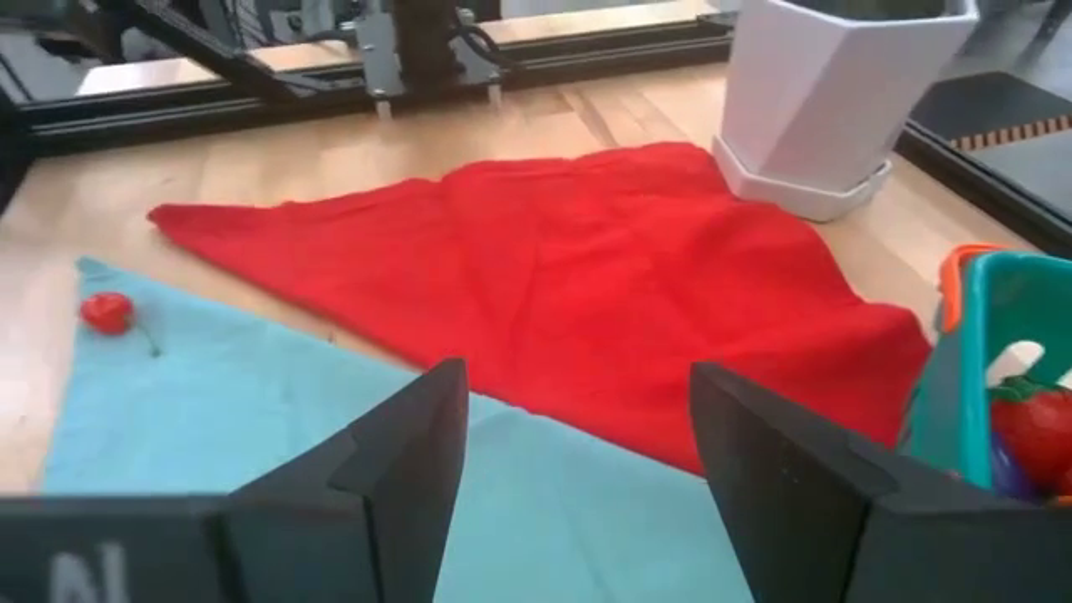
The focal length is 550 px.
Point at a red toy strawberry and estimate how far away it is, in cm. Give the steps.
Pixel: (1029, 404)
Opposite edges: (1030, 381), (1030, 478)
Size in the image = 478 - 381 = 97 px
Physical size: about 4.4 cm
Depth = focal length * physical size / size in the image = 550 * 4.4 / 97 = 24.9 cm
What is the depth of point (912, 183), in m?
0.437
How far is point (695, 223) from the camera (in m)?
0.380
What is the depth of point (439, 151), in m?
0.467
